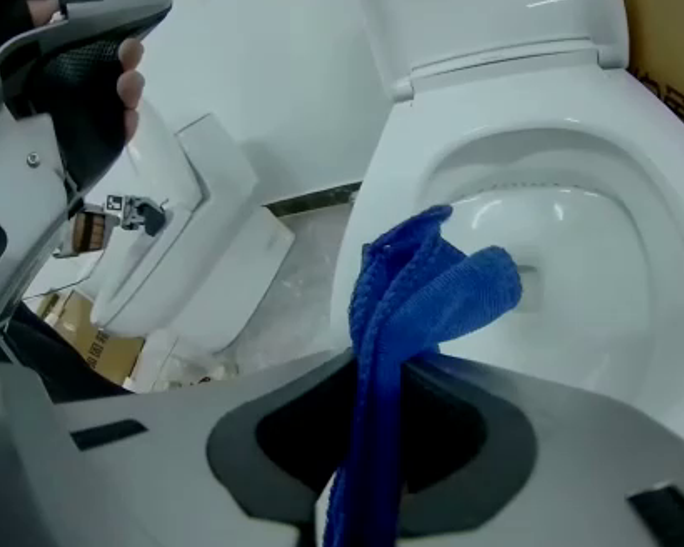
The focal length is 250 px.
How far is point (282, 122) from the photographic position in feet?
2.75

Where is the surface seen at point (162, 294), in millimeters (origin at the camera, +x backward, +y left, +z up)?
(-719, 553, -83)

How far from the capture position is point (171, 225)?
70.3 centimetres

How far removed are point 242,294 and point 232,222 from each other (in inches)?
10.69

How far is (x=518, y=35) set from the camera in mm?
216

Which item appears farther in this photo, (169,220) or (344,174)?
(344,174)

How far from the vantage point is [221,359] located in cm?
96.2

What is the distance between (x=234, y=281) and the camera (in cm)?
92.7

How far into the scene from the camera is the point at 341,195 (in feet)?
3.51

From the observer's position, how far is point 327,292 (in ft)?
2.94

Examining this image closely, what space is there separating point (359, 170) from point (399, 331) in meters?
0.93

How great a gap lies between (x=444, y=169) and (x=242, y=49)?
33.78 inches

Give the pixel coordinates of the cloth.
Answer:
(407, 294)

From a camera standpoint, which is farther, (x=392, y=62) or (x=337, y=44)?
(x=337, y=44)

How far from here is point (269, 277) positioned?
1034 mm

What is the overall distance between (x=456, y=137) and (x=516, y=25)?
0.24 m

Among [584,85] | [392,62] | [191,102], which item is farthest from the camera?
[191,102]

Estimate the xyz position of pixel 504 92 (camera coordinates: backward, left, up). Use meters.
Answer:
(-0.244, -0.224, 0.244)
